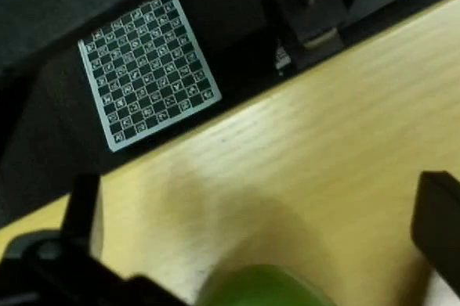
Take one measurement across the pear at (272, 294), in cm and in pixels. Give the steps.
True size: about 5.5 cm
Endpoints: (199, 297), (322, 293)
Size in the image = sqrt((322 - 199)^2 + (297 - 293)^2) = 123 px
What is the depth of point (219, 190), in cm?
26.4
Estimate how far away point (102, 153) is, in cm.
107.5
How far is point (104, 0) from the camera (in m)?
0.192
